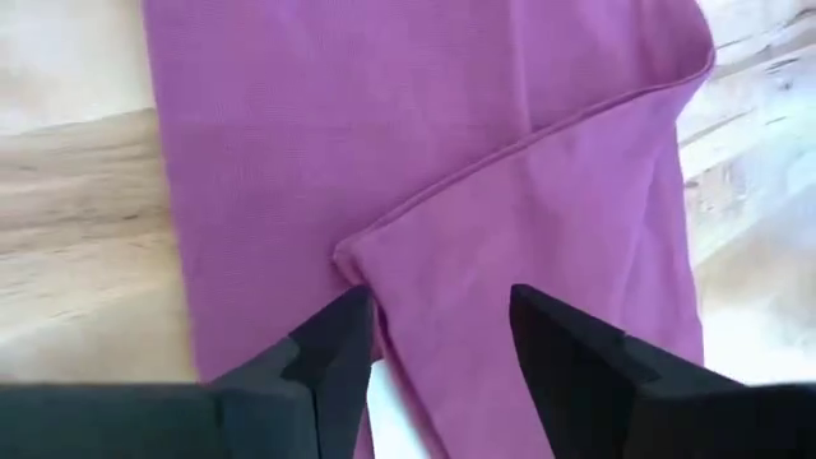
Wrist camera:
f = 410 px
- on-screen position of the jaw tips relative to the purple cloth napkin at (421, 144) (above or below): below
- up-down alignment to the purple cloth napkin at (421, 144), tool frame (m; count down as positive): -0.04
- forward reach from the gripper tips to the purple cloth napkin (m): 0.05
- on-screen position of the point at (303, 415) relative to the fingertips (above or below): below
